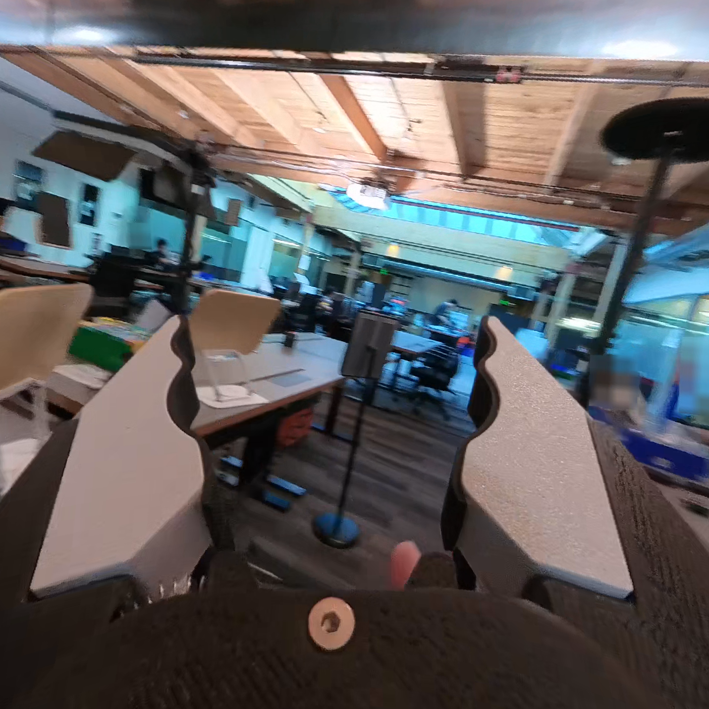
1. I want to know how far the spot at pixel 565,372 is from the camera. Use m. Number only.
4.757
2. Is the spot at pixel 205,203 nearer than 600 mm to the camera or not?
no
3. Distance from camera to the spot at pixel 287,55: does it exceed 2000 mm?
yes
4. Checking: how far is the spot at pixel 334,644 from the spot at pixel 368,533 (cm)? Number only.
222.2
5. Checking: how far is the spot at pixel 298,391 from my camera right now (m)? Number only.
1.535
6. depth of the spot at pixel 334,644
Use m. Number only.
0.052
